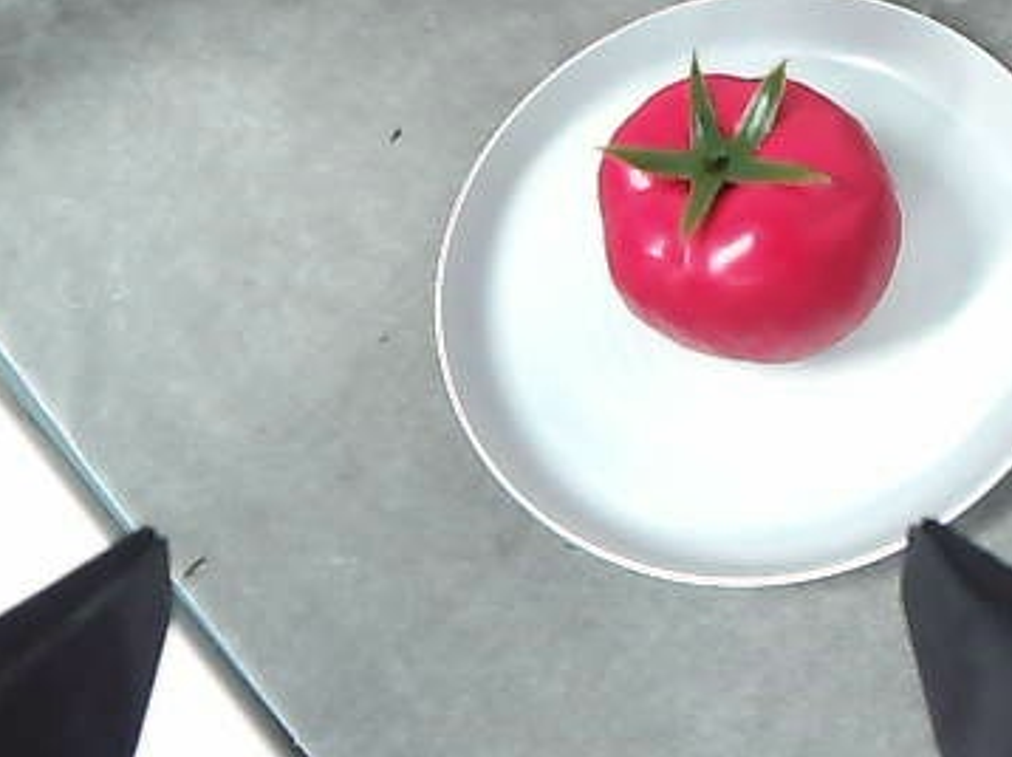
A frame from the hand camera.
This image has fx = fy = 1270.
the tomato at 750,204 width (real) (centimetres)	8.1
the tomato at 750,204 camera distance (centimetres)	31.8
